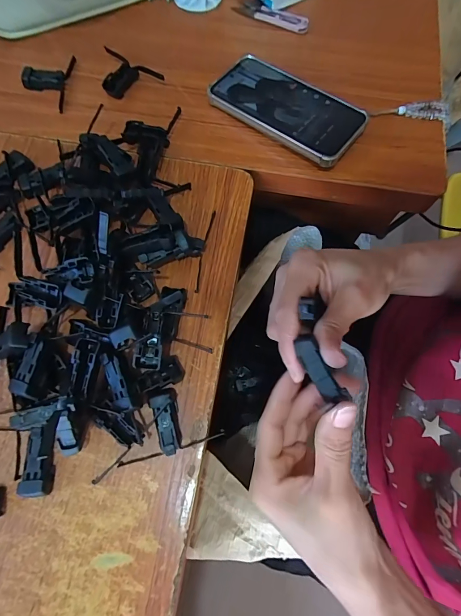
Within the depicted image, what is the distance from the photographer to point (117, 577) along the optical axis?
0.23 metres

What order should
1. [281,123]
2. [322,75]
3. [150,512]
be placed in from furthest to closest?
[322,75]
[281,123]
[150,512]

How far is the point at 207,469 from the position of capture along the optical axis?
0.32 metres

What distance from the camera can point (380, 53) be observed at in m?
0.40

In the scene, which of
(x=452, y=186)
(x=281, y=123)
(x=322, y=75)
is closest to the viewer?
(x=281, y=123)

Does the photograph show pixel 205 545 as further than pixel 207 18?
No

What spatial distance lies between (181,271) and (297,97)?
23.7cm

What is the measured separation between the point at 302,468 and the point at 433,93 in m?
0.44

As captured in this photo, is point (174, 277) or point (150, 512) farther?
point (174, 277)

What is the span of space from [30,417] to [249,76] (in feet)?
1.34

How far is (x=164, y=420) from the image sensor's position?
0.836 ft

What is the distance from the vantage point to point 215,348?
0.939ft

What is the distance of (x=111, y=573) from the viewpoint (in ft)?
0.77

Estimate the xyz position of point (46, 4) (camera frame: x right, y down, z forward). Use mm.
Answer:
(-212, -350, 373)

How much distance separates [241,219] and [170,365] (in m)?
0.16

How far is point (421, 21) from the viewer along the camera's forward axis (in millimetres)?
417

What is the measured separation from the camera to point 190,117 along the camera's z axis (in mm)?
368

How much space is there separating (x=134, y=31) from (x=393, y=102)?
1.086 feet

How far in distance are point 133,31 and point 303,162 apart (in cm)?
28.3

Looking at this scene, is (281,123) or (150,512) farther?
(281,123)

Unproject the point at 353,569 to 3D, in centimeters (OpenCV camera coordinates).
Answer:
(6.6, 13.9, 17.2)

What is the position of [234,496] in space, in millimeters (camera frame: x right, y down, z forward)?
(4, 168, 289)

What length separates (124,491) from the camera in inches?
9.89
